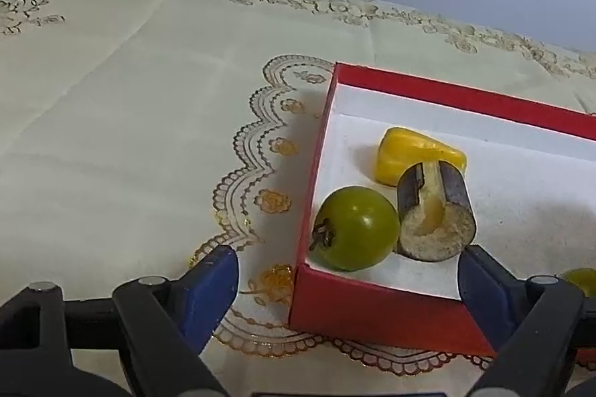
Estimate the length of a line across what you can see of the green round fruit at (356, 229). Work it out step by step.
True span ≈ 3.4 cm
Edges: (318, 211), (393, 248)
Span in the image = √((393 - 318)² + (248 - 211)²) = 84 px
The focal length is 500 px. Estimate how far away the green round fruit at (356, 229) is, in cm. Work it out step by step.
Depth = focal length × true span / span in the image = 500 × 3.4 / 84 = 20.2 cm
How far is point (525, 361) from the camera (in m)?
0.069
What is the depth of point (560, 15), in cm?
108.4
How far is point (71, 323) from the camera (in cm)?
8.2
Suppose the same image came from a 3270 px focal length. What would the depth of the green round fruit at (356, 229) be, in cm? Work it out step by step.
Depth = focal length × true span / span in the image = 3270 × 3.4 / 84 = 132.4 cm
